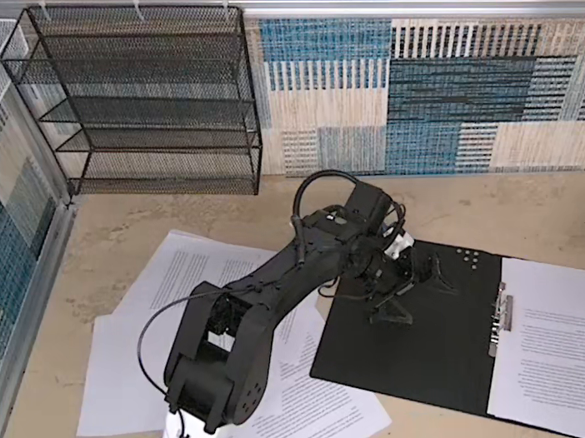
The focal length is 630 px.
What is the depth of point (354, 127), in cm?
119.4
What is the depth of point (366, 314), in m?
0.983
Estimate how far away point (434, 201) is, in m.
1.210
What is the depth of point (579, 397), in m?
0.939
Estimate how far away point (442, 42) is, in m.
1.052
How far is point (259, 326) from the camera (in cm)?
61.8
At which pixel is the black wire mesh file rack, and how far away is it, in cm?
(130, 97), 112.1 cm
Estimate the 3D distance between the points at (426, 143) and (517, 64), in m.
0.223
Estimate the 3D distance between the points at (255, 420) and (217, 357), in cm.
31.3
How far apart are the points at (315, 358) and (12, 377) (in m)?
0.490
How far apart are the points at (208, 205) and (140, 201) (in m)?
0.140
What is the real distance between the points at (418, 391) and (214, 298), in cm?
42.8
